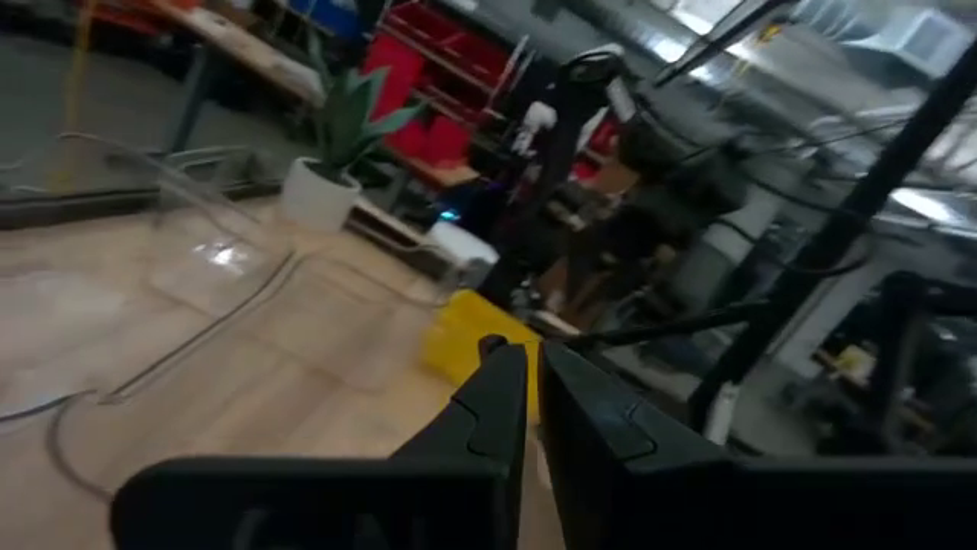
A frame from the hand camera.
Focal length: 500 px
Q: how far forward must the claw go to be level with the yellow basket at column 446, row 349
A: 37.9 centimeters
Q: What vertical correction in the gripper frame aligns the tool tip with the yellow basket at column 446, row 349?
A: 19.6 centimeters down
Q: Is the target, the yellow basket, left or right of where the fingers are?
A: left
